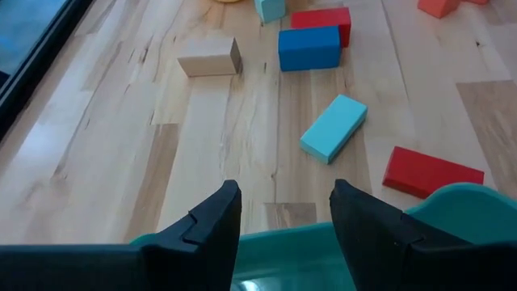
Q: Suppose the robot wants the red block near [418, 173] dead centre in its view. Should it rotate the camera left or right?
1. right
2. left
A: 1
Q: Does a push to the right in the image carry the blue block near [324, 140] toward or away from the red block near [418, 173]?
1. away from
2. toward
A: 2
Q: If someone viewed this photo upside down, would the plain wooden block near [208, 56] look lower than the blue block near [324, 140] to them?
1. no
2. yes
A: 2
Q: Put a dot at the midpoint of the plain wooden block near [208, 56] and the blue block near [324, 140]: is the blue block near [324, 140] to the dot's left or right?
1. right
2. left
A: 1
